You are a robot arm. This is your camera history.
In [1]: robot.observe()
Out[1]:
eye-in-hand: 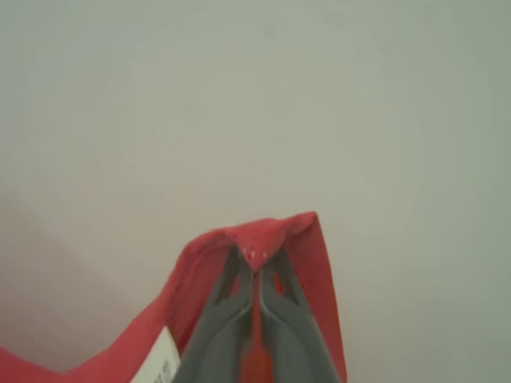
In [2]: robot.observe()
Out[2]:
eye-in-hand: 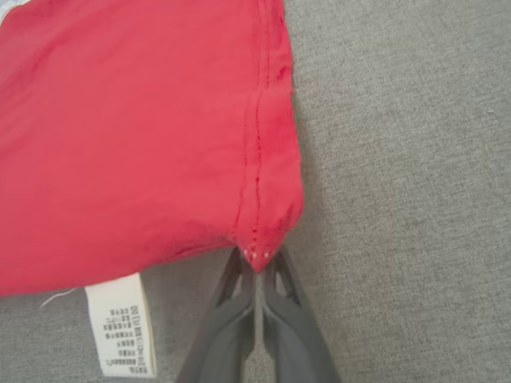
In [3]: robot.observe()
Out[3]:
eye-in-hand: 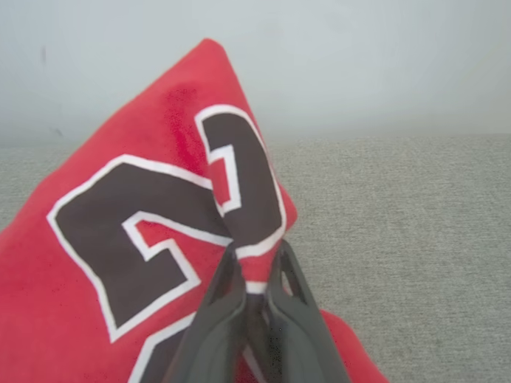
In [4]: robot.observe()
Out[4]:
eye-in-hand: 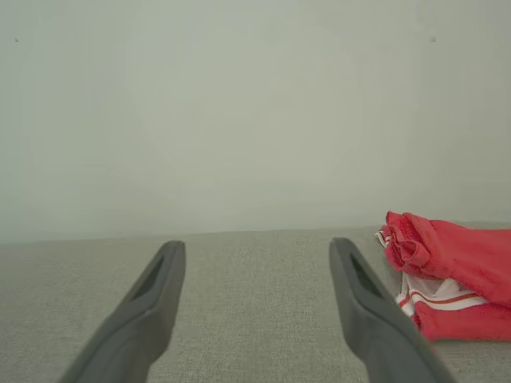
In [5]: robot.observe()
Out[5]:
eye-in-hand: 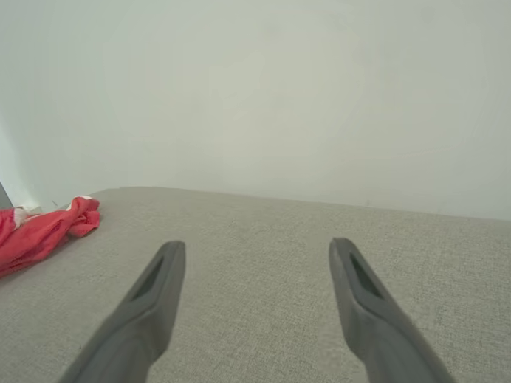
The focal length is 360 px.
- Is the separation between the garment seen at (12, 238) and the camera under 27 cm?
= no
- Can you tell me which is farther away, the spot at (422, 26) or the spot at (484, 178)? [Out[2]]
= spot at (422, 26)
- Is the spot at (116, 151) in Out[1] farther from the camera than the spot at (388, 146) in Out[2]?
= yes
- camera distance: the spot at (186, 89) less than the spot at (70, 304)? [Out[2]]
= no
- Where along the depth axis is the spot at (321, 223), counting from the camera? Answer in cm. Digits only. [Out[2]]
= 14.8
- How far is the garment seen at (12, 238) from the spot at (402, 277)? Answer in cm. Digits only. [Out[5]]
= 38.4
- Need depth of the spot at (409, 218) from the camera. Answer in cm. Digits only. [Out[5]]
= 36.2
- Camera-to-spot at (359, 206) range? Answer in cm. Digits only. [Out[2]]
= 14.7
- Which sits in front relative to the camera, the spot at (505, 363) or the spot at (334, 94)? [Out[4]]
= spot at (505, 363)
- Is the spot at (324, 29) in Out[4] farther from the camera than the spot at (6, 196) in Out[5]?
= no
